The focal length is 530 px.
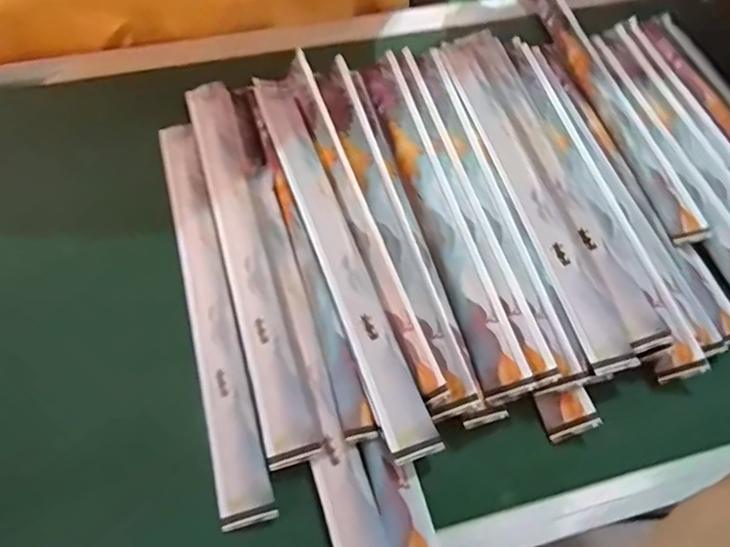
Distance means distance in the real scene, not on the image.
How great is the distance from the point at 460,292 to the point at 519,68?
8.33 inches

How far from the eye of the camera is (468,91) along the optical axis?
412 mm

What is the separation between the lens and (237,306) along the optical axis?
32.7 cm

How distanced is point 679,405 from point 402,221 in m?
0.204

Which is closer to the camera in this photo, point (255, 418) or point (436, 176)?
point (255, 418)

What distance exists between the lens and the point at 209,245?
0.349m

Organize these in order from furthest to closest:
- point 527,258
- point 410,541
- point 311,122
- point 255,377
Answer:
point 311,122
point 527,258
point 255,377
point 410,541

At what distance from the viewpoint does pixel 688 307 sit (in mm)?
354

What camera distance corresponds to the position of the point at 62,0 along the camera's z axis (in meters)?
0.352

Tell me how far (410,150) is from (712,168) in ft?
0.747

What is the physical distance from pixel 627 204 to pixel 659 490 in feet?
0.616

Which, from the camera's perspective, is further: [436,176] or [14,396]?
[14,396]

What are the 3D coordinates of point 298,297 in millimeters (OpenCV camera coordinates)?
(-41, 15, 326)

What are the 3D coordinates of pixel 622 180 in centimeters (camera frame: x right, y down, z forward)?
(18.8, -6.8, 39.6)

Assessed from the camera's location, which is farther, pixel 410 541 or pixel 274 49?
pixel 274 49

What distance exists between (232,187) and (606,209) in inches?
10.11

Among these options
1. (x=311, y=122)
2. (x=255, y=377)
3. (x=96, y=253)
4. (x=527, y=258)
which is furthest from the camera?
(x=96, y=253)

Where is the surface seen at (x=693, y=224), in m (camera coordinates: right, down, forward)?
(0.230, -0.034, 0.382)

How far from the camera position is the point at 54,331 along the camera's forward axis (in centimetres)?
44.2

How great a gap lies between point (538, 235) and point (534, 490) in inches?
6.16

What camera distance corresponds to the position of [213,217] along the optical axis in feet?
1.170

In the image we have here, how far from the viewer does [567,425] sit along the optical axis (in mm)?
315

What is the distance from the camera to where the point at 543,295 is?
1.105 ft
